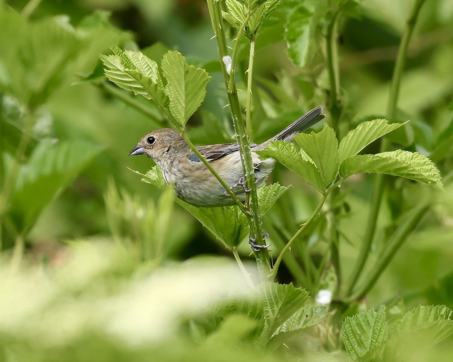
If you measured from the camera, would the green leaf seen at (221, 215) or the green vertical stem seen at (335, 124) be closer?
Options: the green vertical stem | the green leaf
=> the green leaf
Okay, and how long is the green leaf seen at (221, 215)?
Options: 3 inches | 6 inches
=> 3 inches
